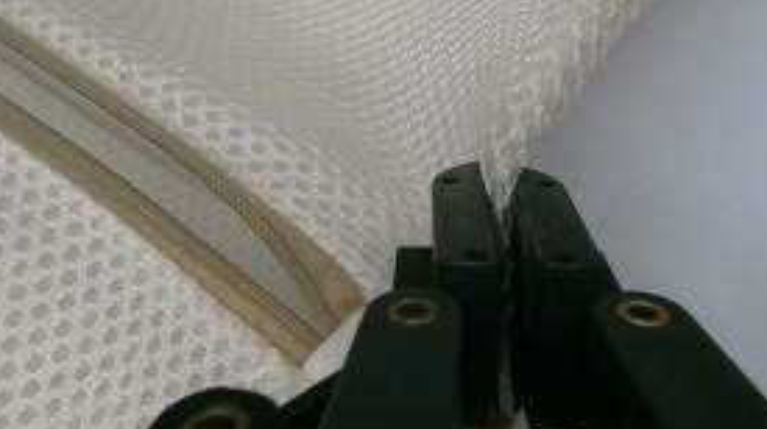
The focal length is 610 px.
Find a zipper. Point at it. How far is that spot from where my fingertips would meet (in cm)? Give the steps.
Where the fingertips would meet: at (487, 229), depth ≈ 11.2 cm
Zipper: at (87, 154), depth ≈ 13.9 cm
Forward = object depth − fingertip depth = 13.9 − 11.2 = 2.7 cm
Right of the fingertips ≈ -9.0 cm
Down from the fingertips ≈ -1.6 cm
Distance = √(forward² + right² + down²) = √(2.7² + (-9.0)² + (-1.6)²) = 9.5 cm
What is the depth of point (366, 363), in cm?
6.3
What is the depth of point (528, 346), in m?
0.080
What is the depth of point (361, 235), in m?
0.119
